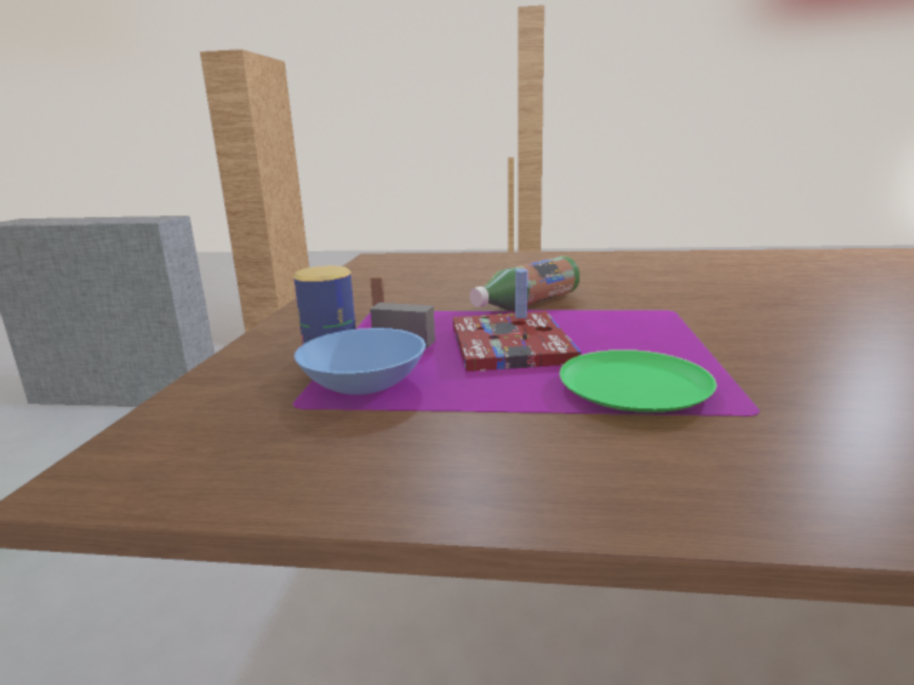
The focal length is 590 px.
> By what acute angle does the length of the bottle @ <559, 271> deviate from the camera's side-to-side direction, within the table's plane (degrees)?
about 40 deg
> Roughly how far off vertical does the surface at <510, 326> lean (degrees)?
about 87 deg
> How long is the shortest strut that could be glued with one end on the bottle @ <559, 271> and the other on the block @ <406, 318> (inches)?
about 5 inches
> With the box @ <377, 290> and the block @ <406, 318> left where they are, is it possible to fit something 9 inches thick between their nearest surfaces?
no
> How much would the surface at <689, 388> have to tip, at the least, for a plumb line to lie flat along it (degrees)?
about 89 deg
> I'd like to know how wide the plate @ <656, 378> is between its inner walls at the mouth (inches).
about 6 inches
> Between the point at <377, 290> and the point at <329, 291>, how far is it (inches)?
about 8 inches
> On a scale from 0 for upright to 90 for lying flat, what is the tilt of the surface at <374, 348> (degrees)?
about 40 deg
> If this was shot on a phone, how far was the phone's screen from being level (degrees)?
about 71 deg
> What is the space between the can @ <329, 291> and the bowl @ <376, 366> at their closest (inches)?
about 1 inch
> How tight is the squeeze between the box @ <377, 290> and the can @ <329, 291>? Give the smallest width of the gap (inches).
about 5 inches
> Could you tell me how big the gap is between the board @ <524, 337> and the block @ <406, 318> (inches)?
about 1 inch
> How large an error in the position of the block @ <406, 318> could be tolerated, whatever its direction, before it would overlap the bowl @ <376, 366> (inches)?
about 2 inches
